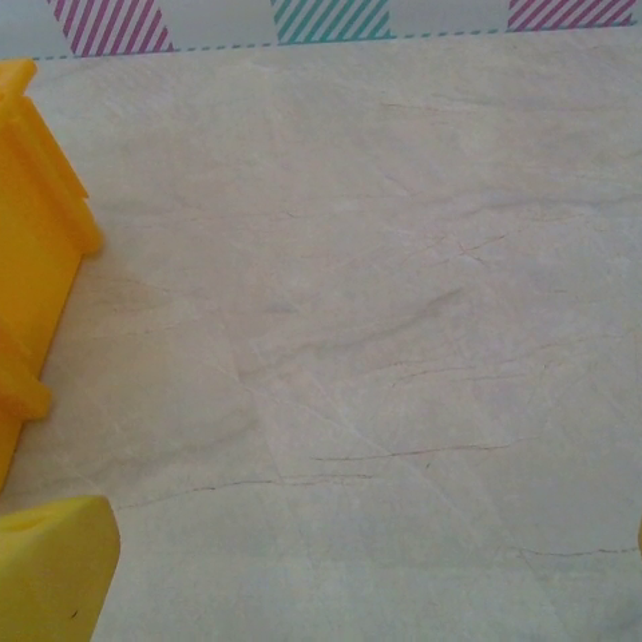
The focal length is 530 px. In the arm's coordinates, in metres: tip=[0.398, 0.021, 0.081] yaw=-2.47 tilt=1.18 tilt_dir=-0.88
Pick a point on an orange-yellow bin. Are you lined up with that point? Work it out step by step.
Orange-yellow bin: at (2, 268)
Where the gripper would land if it went straight down: (395, 613)
Gap right in the image ≈ -0.134 m
Gap up in the image ≈ 0.103 m
Image right, in the arm's axes = (cos(yaw), sin(yaw)) = (cos(-2.47), sin(-2.47)) = (-0.783, -0.622)
Image up, in the arm's axes = (-sin(yaw), cos(yaw)) = (0.622, -0.783)
Move = gap right × image right + gap up × image up = -0.134 × (-0.783, -0.622) + 0.103 × (0.622, -0.783) = (0.169, 0.003) m
Target = tip + move = (0.398, 0.021) + (0.169, 0.003) = (0.567, 0.024) m
Distance to move = √(0.169² + 0.003²) = 0.169 m
Lined up (within 0.02 m)? 0.169 ≥ 0.02, so no
